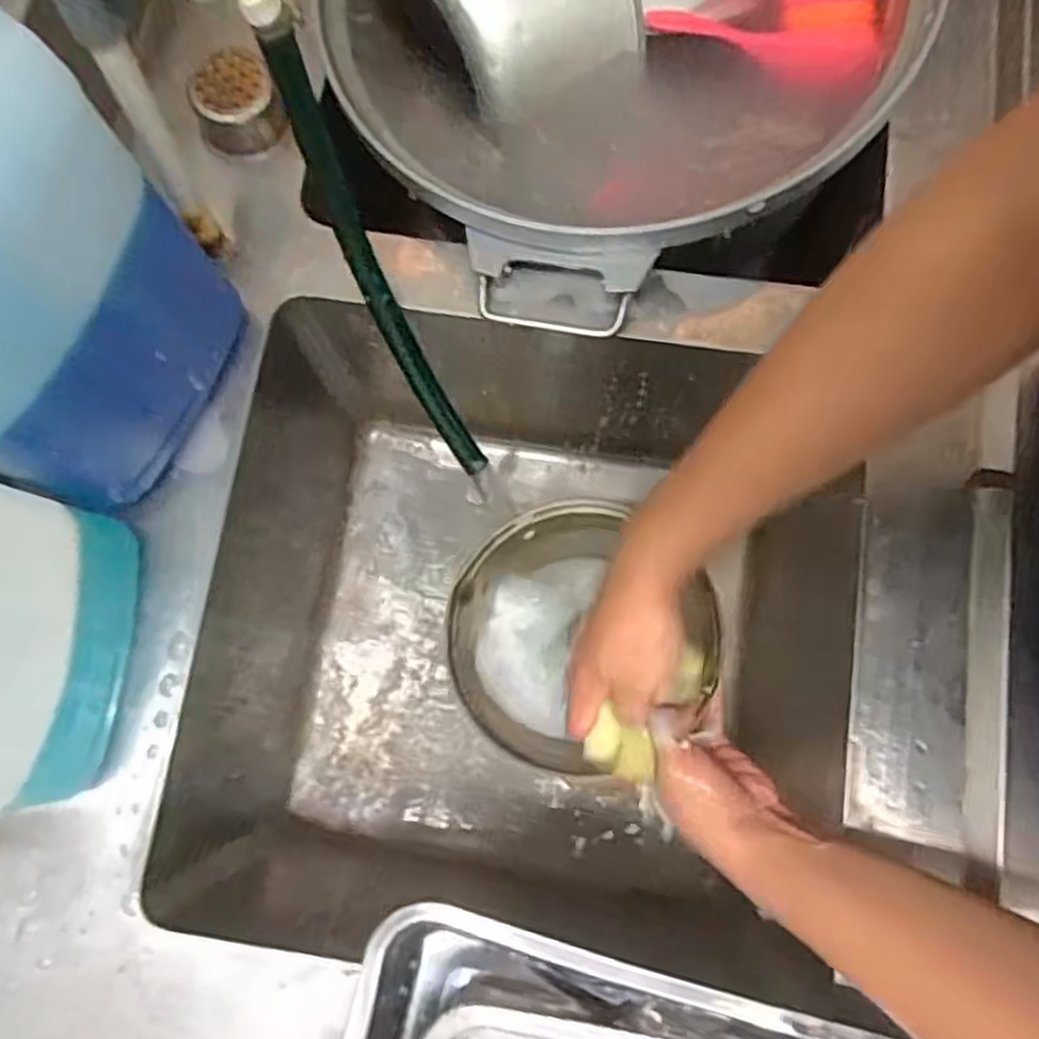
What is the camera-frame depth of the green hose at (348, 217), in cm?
53.0
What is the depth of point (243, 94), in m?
0.561
